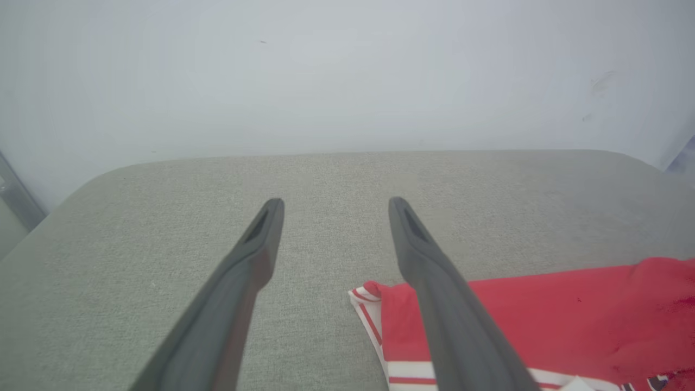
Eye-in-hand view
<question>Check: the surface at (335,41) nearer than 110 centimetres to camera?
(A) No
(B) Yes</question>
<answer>B</answer>
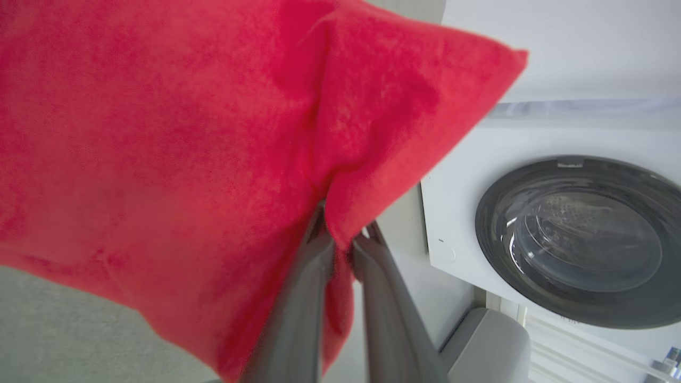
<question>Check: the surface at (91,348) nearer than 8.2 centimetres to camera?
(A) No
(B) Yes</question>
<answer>A</answer>
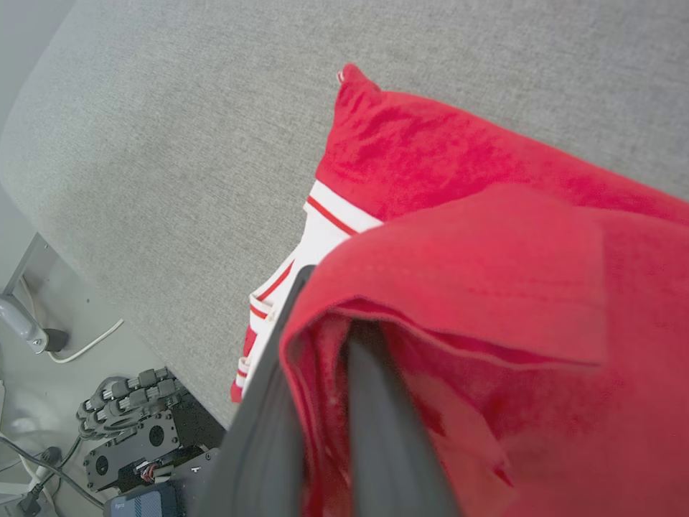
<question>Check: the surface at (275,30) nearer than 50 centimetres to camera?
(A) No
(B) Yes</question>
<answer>B</answer>
